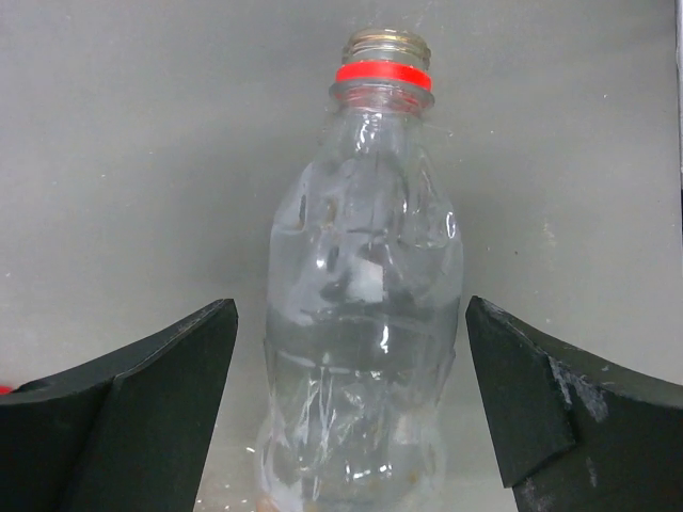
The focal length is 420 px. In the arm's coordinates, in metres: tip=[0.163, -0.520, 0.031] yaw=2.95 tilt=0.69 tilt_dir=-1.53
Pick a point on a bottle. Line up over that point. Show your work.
Bottle: at (366, 269)
Where the gripper would land: (349, 310)
Gap right in the image: about 0.010 m
Gap up in the image: about 0.021 m
Image right, in the arm's axes = (cos(yaw), sin(yaw)) = (cos(2.95), sin(2.95)) = (-0.982, 0.190)
Image up, in the arm's axes = (-sin(yaw), cos(yaw)) = (-0.190, -0.982)
Move = gap right * image right + gap up * image up = 0.010 * (-0.982, 0.190) + 0.021 * (-0.190, -0.982) = (-0.014, -0.019) m
Goal = tip + move = (0.163, -0.520) + (-0.014, -0.019) = (0.149, -0.539) m
Distance to move = sqrt((-0.014)^2 + (-0.019)^2) = 0.024 m
Lined up already (within 0.02 m)? 0.024 >= 0.02, so no
